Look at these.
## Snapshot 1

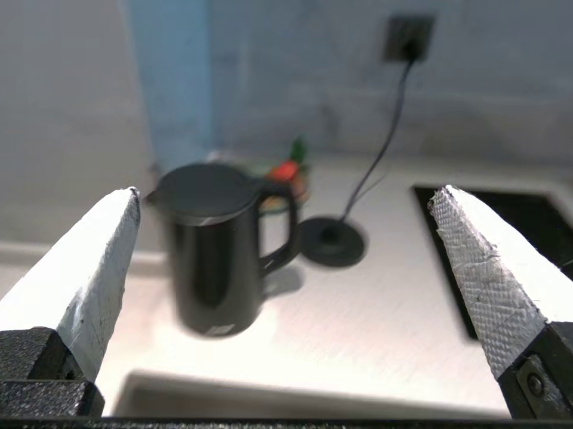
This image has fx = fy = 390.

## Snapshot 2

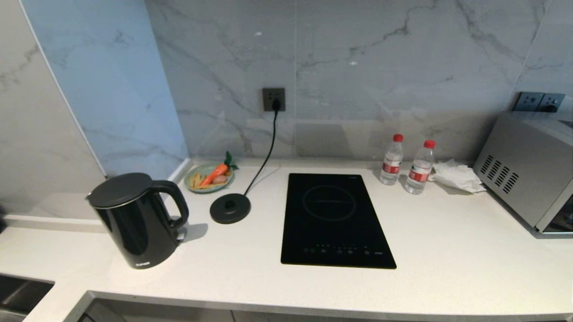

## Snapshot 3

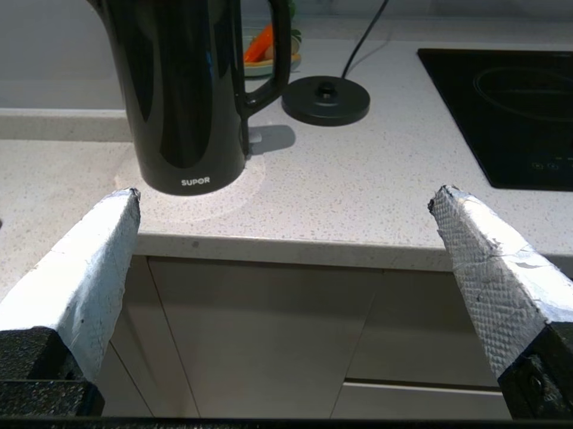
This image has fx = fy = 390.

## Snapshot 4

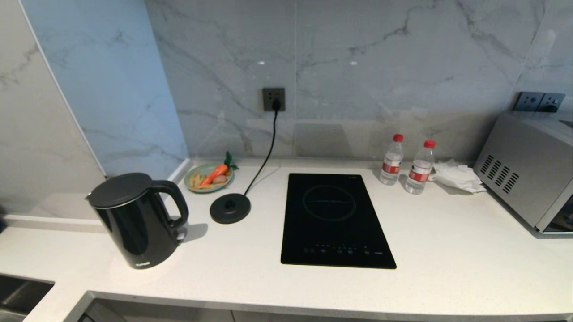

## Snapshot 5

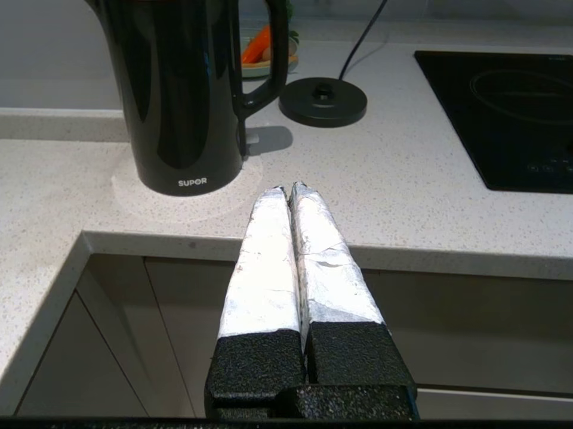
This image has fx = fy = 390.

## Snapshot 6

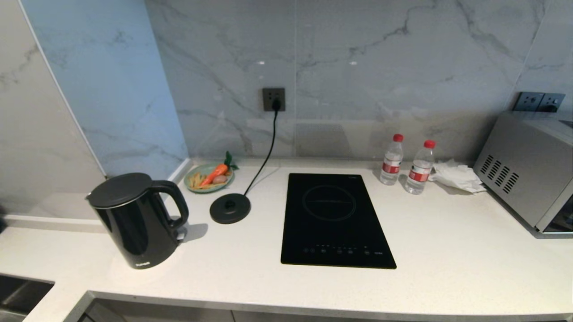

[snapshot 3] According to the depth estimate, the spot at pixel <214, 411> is 33 inches from the camera.
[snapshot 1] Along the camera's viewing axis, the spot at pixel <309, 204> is 34 inches out.
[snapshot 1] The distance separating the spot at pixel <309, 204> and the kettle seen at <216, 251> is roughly 16 inches.
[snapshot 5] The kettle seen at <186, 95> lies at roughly 15 inches from the camera.
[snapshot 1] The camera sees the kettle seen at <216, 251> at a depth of 18 inches.
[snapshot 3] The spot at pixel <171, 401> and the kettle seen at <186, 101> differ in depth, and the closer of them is the kettle seen at <186, 101>.
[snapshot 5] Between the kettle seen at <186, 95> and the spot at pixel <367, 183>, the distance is 10 inches.
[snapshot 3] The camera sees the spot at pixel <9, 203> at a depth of 17 inches.
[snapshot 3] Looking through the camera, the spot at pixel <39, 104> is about 20 inches away.
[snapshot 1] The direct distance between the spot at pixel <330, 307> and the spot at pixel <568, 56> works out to 28 inches.
